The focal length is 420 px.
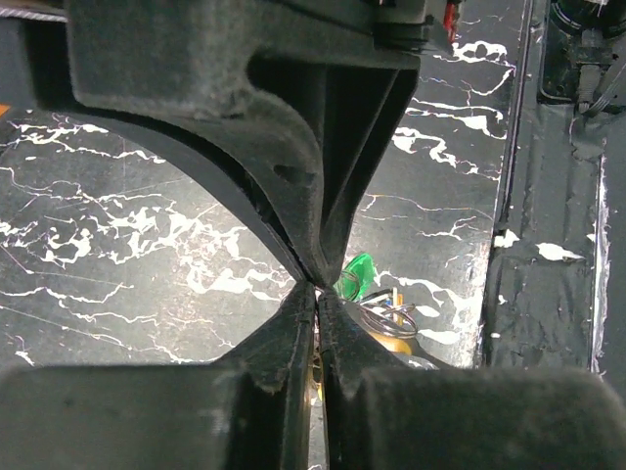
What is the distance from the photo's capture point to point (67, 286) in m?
0.339

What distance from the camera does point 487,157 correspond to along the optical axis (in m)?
0.332

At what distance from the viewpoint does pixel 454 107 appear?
13.92 inches

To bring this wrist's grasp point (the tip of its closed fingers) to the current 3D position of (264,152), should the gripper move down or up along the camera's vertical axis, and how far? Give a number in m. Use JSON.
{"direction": "up", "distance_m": 0.034}

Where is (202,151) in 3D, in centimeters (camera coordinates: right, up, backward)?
(-2.2, 1.7, -8.6)

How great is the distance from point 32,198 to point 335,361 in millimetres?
397

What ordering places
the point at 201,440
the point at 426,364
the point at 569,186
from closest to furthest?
1. the point at 201,440
2. the point at 426,364
3. the point at 569,186

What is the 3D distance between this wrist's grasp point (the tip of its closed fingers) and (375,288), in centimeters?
16.2

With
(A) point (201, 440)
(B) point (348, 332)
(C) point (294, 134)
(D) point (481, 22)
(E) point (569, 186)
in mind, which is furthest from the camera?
(D) point (481, 22)

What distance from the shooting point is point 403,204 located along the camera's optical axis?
1.069 feet

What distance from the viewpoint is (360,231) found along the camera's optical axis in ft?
1.057

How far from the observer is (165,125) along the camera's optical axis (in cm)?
7.5

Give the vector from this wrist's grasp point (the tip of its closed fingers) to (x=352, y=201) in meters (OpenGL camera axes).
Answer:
(0.012, 0.030, 0.010)

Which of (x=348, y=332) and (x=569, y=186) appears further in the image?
(x=569, y=186)

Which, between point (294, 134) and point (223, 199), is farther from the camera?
point (223, 199)

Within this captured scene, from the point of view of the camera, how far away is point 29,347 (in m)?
0.324

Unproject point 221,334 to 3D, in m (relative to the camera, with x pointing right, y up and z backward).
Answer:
(-0.066, -0.072, -0.306)

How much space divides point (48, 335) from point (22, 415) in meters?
0.352

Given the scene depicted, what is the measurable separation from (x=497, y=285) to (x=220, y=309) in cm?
20.1

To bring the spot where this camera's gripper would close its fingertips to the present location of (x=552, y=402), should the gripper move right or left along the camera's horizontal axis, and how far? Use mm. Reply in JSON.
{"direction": "right", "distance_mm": 17}

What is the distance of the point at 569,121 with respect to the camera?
1.099ft

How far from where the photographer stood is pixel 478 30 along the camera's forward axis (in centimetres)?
38.2

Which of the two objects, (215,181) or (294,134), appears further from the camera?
(215,181)

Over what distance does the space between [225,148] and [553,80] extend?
362 millimetres

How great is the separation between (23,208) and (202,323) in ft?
0.674

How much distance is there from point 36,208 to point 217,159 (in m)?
0.360

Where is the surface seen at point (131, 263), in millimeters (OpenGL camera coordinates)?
(-144, -23, -339)
